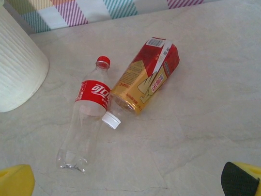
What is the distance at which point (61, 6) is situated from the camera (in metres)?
0.59

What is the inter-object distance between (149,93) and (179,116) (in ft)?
0.21

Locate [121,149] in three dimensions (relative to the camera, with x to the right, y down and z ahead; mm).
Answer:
(-15, 90, 328)

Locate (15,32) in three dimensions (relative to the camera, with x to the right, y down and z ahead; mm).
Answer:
(-276, -157, 448)

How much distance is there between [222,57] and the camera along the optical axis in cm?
35.9

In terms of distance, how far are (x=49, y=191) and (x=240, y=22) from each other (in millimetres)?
489

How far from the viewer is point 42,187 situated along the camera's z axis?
1.124 ft

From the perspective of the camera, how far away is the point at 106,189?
0.30m

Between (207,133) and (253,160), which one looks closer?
(253,160)

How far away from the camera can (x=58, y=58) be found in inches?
22.24

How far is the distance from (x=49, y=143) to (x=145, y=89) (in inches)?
9.35

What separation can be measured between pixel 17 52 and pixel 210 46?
43.4 centimetres

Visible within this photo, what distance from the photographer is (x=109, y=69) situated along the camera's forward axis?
45.5 centimetres

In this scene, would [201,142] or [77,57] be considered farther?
[77,57]

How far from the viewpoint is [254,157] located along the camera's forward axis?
0.834 feet

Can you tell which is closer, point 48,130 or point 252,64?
point 252,64

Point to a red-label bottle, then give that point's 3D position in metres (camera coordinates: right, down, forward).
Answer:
(88, 115), at (-0.075, 0.031, 0.335)

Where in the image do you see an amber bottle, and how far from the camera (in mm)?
(143,81), 320 mm

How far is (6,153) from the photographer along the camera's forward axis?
1.394 feet
